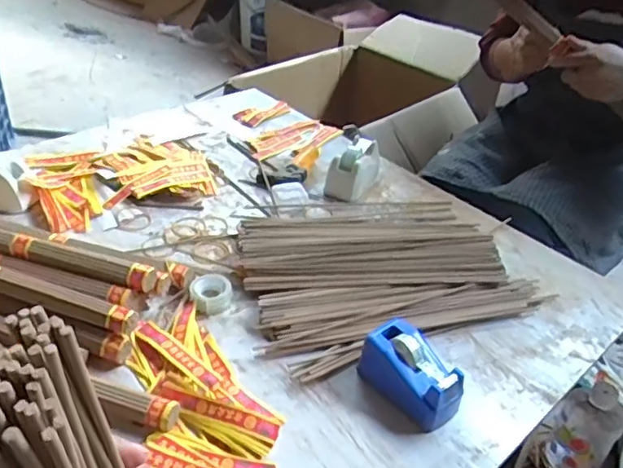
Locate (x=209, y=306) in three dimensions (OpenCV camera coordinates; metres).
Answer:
(-0.112, 0.079, 0.640)

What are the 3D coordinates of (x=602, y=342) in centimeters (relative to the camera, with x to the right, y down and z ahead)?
(33.1, 12.3, 66.4)

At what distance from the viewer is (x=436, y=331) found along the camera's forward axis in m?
0.649

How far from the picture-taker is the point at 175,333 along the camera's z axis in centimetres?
59.7

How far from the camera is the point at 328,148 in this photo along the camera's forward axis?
0.985m

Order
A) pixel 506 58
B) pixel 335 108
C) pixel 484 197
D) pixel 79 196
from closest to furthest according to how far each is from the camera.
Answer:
1. pixel 79 196
2. pixel 484 197
3. pixel 506 58
4. pixel 335 108

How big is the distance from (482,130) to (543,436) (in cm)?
55.6

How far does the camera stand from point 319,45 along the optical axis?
1990 mm

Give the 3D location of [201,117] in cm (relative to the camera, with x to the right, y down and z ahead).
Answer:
(-19.6, -20.7, 104.0)

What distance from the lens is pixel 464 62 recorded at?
128.2 cm

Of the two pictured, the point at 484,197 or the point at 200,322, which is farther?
the point at 484,197

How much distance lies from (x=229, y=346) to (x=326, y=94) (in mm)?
1006

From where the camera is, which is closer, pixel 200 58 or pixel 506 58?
pixel 506 58

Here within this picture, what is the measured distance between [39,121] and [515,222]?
1.594 m

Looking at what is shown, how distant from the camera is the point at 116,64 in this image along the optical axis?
2242mm

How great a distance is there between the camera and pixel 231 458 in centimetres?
49.8

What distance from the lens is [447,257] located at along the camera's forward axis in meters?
0.728

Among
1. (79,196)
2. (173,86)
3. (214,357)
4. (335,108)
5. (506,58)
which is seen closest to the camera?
(214,357)

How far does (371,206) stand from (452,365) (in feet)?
0.971

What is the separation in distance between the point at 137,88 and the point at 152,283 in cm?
167.2

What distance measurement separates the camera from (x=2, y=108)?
1.649 meters

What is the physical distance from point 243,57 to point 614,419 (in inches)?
78.73

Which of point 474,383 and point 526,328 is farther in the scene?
point 526,328
